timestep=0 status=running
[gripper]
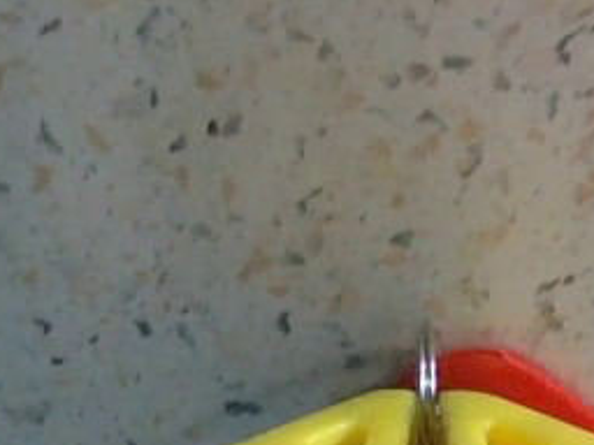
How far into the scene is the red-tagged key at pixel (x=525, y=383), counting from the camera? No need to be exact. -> The red-tagged key at pixel (x=525, y=383) sits about 10 centimetres away.
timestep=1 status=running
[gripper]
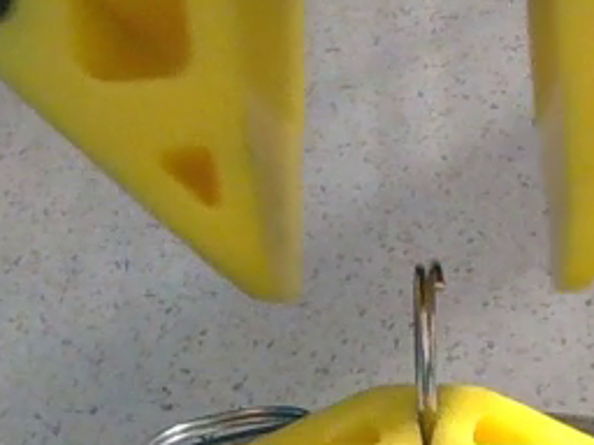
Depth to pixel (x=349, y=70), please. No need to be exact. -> Looks like 47 centimetres.
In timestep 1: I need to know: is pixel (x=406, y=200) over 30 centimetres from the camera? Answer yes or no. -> yes
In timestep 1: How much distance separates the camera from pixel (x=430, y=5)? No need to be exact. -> Close to 47 centimetres.
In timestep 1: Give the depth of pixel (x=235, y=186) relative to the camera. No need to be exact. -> The camera is 8 centimetres from pixel (x=235, y=186).
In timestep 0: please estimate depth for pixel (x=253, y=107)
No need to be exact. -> Roughly 9 centimetres from the viewpoint.
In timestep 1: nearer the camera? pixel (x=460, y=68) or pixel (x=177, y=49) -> Pixel (x=177, y=49).
